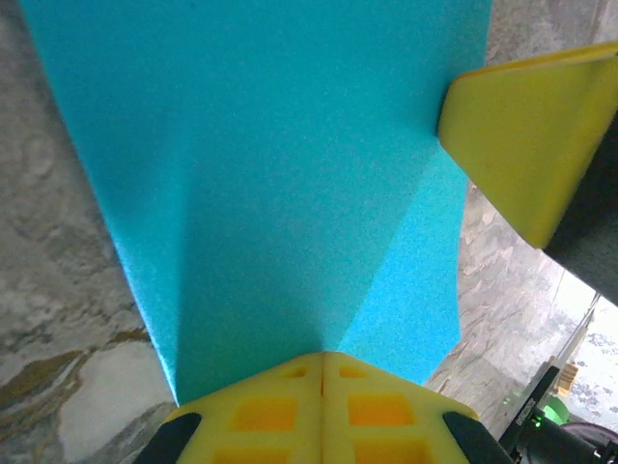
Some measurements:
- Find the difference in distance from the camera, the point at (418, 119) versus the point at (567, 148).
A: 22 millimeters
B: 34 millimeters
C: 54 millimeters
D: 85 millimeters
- A
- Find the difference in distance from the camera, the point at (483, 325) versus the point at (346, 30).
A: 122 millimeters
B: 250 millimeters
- A
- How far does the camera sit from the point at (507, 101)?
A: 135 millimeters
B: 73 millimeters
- B
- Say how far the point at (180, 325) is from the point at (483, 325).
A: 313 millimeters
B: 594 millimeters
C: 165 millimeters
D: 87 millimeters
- C
